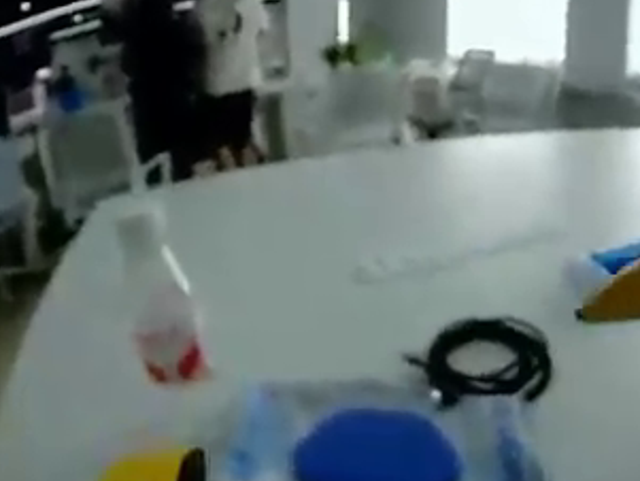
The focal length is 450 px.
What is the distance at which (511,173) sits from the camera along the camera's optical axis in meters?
0.84

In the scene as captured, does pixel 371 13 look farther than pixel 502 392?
Yes

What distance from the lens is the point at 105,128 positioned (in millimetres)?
1964

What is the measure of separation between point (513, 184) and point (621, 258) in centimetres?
40.6

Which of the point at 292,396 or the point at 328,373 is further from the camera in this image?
the point at 328,373

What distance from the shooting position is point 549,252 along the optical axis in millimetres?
524

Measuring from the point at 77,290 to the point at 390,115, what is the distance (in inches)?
77.40

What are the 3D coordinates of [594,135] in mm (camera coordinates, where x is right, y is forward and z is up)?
(824, 1181, 344)

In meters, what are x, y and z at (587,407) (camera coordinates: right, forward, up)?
(0.198, 0.283, -0.130)

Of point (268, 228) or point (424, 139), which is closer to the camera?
point (268, 228)

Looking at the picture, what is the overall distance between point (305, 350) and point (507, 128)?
2460 millimetres

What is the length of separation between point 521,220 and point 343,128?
170.8 cm

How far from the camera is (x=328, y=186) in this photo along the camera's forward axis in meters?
0.86

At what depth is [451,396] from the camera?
0.31 metres

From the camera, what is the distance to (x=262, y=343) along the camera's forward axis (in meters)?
0.43

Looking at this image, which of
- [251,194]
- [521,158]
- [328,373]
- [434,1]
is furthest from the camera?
[434,1]

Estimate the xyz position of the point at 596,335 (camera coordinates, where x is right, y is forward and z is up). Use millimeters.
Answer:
(255, 359, -90)

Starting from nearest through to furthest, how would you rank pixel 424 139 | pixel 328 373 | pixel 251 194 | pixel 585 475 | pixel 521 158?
pixel 585 475, pixel 328 373, pixel 251 194, pixel 521 158, pixel 424 139

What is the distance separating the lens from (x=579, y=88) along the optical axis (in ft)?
7.30

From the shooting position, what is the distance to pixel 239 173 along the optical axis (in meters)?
1.02

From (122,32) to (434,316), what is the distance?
9.403ft

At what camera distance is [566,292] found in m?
0.43

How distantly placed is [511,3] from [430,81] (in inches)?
43.82
